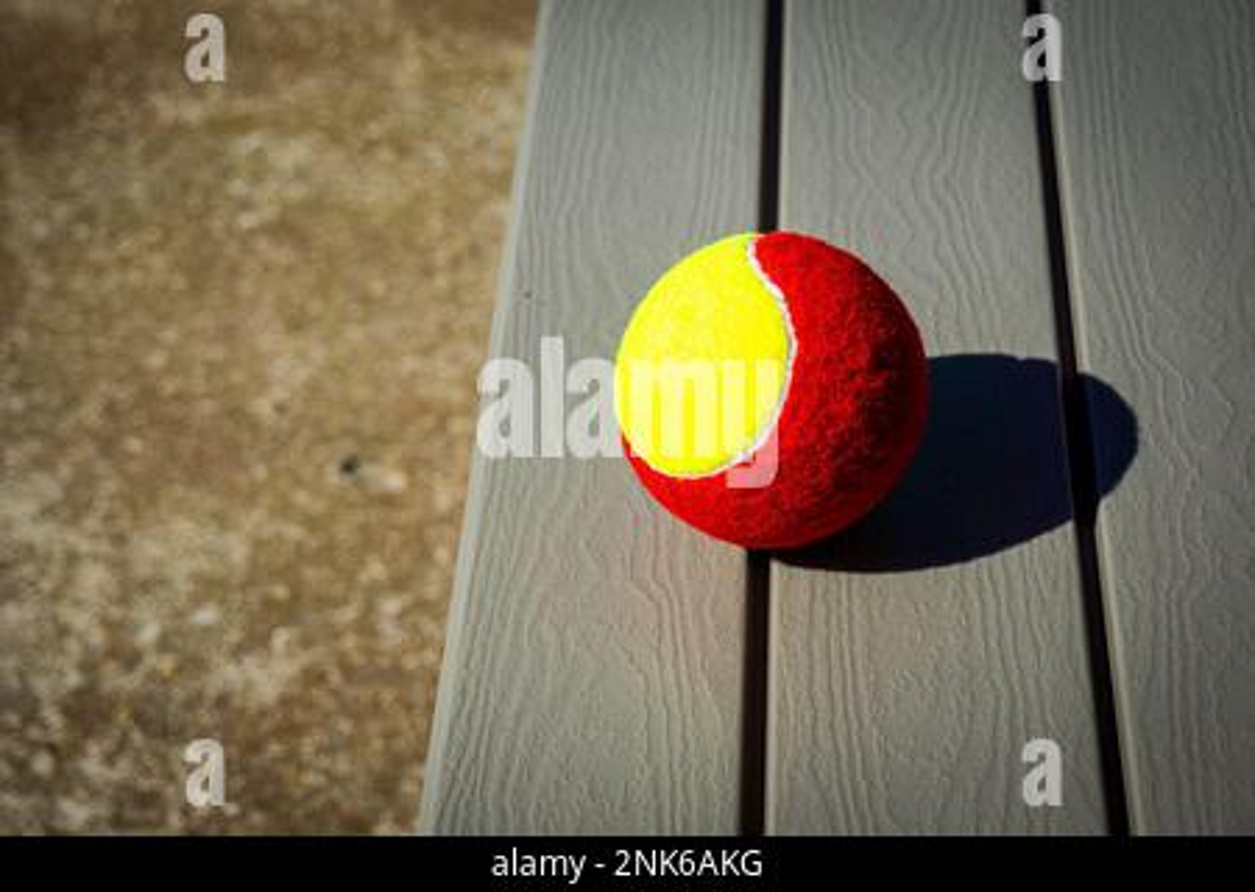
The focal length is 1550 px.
Question: From the camera, how far is the tennis ball at 771,388? Round it. Say it as you would aloud.
Answer: thirteen inches

Question: Let me know the depth of pixel 782,73. Round it. Say it as you would aloud.
Answer: eighteen inches

Question: Could you estimate how far pixel 743,517 is from the camera? Round it. Say it as you would aloud.
Answer: fourteen inches

